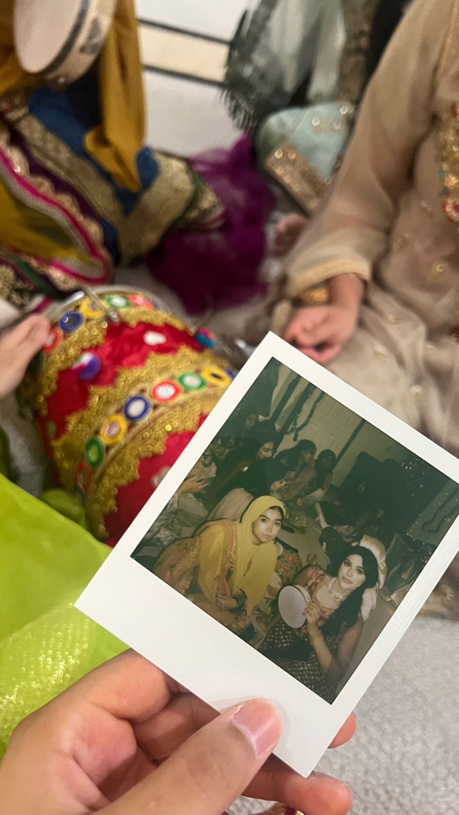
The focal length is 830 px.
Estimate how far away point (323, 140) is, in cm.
111.0
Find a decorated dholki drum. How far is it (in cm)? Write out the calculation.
Position in the image: (121, 399)
Endpoints: (96, 536), (138, 292)
Span in pixels = sqrt((138 - 96)^2 + (536 - 292)^2) = 248 px
True span: about 24.0 cm
Distance = focal length * true span / span in pixels = 830 * 24.0 / 248 = 80.3 cm
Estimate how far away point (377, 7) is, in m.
1.031
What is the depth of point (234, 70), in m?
1.165
